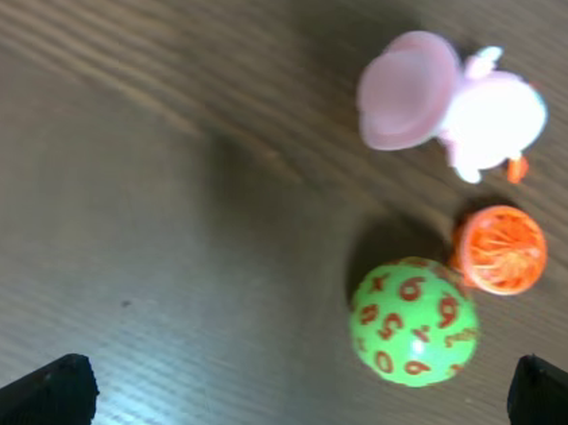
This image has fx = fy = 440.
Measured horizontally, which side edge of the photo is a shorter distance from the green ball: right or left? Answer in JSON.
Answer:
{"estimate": "right"}
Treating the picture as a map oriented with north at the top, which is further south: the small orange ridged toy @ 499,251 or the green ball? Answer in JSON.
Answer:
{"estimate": "the green ball"}
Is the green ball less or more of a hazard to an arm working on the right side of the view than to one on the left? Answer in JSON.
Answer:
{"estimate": "more"}
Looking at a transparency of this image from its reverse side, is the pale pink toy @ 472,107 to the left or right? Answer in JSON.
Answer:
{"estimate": "left"}
